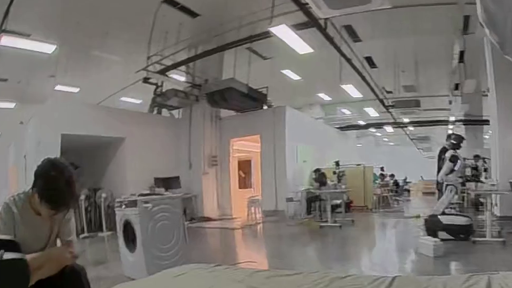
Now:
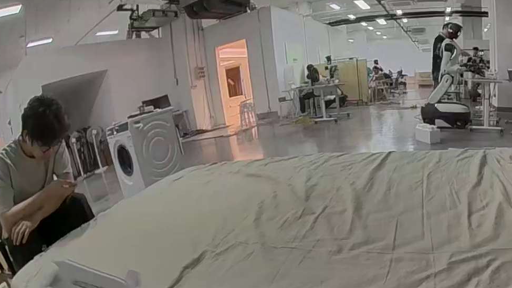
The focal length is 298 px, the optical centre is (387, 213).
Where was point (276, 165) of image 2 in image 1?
[279, 280]
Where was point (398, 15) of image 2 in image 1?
[405, 123]
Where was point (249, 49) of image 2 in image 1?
[262, 145]
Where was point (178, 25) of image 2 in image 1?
[198, 110]
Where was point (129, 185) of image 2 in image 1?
[131, 262]
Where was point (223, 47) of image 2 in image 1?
[238, 139]
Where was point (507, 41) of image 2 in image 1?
[508, 150]
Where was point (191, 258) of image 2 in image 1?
out of view
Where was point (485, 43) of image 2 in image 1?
[486, 151]
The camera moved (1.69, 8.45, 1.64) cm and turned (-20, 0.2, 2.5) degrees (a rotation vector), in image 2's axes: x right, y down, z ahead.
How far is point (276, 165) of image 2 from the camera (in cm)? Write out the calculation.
In image 1: (279, 280)
Lens distortion: too large to triangulate
Depth by eye ≈ 121.2 cm
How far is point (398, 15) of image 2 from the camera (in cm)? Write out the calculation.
In image 1: (405, 123)
Lens distortion: too large to triangulate
Depth by eye ≈ 644.8 cm
